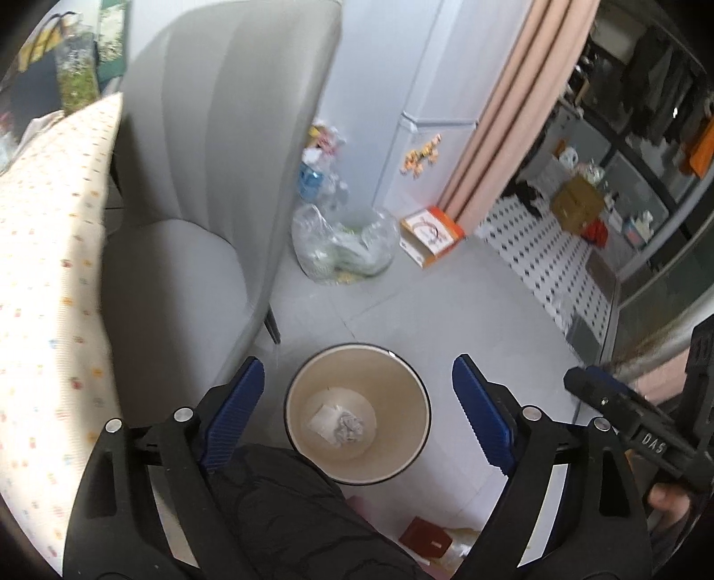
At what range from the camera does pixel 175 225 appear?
1.588 feet

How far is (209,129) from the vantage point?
356 millimetres

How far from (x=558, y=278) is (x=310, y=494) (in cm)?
177.5

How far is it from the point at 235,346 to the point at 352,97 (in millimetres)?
866

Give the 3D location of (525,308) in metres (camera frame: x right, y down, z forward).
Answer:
(0.838, 0.115, 1.177)

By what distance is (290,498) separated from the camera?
0.214 meters

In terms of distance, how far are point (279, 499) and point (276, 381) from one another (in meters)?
0.602

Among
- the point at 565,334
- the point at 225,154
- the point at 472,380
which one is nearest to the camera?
the point at 472,380

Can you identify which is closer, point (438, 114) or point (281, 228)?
point (281, 228)

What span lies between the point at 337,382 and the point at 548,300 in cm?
129.6

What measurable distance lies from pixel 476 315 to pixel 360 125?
2.874ft

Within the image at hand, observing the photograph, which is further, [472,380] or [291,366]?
[291,366]

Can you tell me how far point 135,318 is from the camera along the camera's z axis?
0.361m

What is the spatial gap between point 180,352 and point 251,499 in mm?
259

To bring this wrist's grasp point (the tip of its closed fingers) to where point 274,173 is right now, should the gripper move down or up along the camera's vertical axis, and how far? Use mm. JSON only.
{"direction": "up", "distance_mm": 159}

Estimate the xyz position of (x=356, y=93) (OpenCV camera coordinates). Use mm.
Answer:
(0, -658, 770)

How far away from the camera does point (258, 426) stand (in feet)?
2.265

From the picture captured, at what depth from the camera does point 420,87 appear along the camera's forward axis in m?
0.604

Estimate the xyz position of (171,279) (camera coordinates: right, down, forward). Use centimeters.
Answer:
(-33.8, -1.1, 41.7)

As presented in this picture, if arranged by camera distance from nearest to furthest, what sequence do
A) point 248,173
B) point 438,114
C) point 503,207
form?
point 248,173
point 438,114
point 503,207

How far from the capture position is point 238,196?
15.22 inches

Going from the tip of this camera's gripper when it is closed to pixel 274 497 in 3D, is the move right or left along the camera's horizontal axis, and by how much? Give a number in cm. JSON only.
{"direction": "left", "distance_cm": 8.3}

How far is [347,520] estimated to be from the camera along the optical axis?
214 mm

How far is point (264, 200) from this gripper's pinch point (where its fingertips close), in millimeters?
251

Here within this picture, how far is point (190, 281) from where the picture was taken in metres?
0.426

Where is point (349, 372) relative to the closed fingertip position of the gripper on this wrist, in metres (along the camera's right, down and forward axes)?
(-0.015, 0.144, 0.417)

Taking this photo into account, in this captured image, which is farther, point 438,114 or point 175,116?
point 438,114
